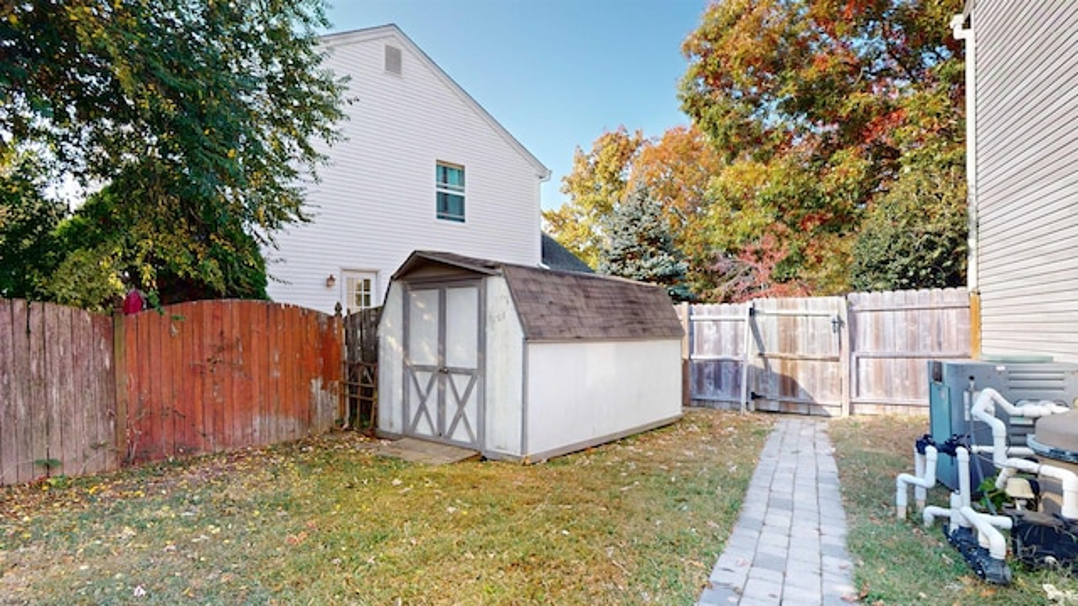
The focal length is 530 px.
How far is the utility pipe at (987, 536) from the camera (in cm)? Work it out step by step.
Edge pixels: (960, 509), (1008, 526)
Actual size: about 29.1 cm
Size in the image = sqrt((1008 - 960)^2 + (526 - 509)^2) = 51 px
Depth = focal length * actual size / size in the image = 530 * 29.1 / 51 = 302.4 cm
